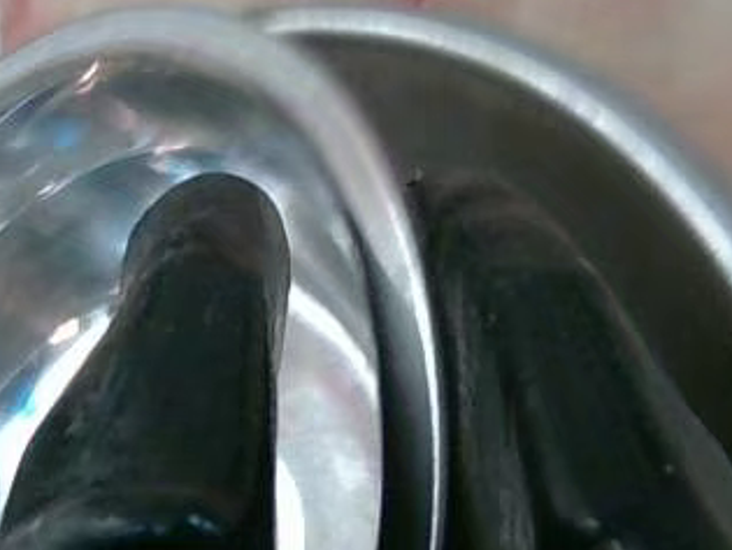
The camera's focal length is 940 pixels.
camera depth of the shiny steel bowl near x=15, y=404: 16.9 centimetres
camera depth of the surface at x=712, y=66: 15.5 centimetres
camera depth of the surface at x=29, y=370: 16.9 centimetres
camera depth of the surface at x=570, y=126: 13.6 centimetres
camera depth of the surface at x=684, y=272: 12.3 centimetres
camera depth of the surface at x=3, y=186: 16.1 centimetres
